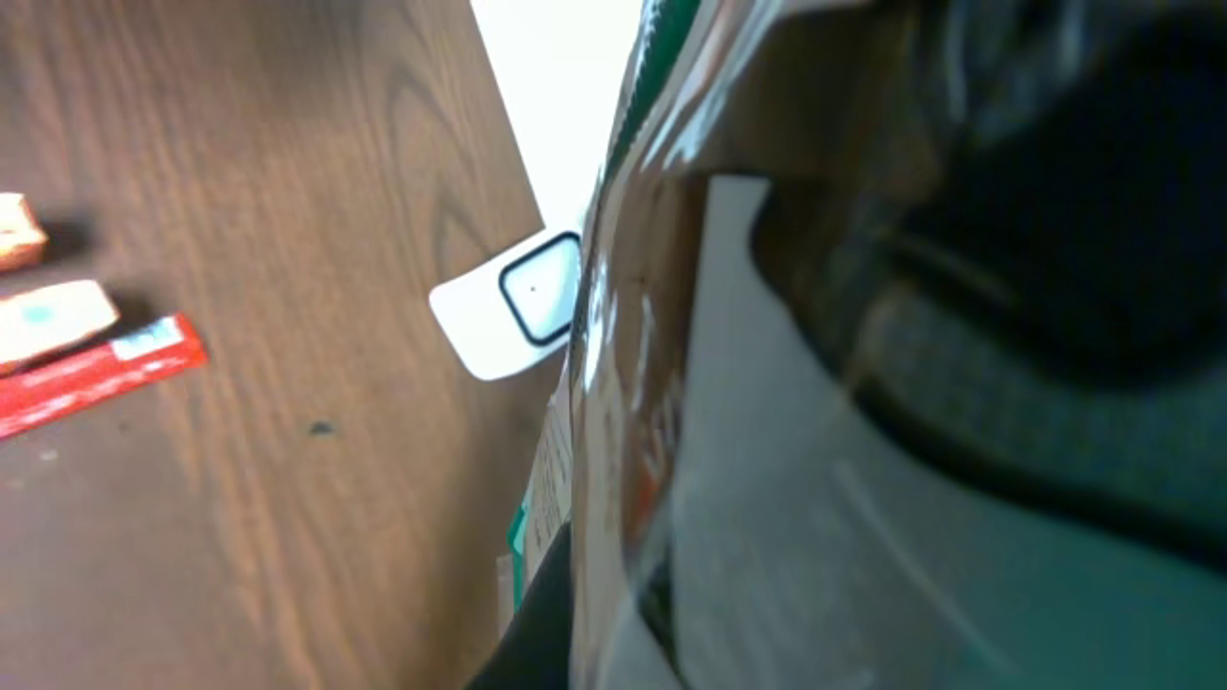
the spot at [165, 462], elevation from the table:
0 inches
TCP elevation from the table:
15 inches
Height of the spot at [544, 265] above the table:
3 inches
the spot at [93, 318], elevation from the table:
2 inches
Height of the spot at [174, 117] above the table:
0 inches
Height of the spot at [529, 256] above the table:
3 inches
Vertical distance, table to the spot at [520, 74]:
1 inch
